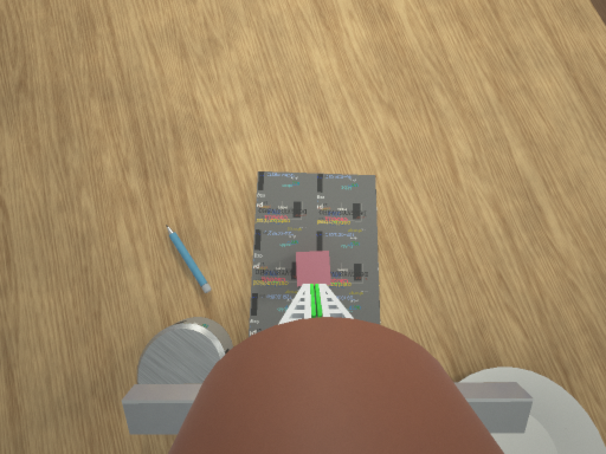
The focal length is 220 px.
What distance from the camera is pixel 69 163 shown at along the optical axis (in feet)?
0.902

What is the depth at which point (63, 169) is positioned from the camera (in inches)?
10.77

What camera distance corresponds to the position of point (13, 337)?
24.2 centimetres

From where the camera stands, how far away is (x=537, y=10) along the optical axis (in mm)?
338

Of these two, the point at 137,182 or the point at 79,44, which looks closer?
the point at 137,182

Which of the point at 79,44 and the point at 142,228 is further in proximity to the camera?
the point at 79,44

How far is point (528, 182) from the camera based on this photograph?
292 millimetres

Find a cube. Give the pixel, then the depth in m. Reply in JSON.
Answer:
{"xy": [313, 267], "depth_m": 0.223}

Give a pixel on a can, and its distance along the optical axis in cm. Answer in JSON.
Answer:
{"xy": [184, 352], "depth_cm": 21.4}

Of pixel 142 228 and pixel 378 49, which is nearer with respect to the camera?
pixel 142 228

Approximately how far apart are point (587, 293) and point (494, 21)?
39.5 centimetres

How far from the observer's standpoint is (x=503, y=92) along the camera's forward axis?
1.026ft

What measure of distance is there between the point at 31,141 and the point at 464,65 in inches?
22.85

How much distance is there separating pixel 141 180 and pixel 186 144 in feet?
0.228

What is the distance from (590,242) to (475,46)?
305 mm

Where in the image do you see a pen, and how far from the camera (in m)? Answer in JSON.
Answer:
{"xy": [188, 260], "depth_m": 0.254}

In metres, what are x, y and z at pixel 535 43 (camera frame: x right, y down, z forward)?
(0.341, -0.270, 0.328)

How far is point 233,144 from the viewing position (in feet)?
0.939

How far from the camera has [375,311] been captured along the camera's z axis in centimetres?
25.0

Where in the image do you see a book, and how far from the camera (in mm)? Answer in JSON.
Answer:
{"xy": [314, 226], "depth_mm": 263}

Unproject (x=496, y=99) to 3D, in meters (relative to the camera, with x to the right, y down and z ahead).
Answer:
(0.268, -0.176, 0.310)
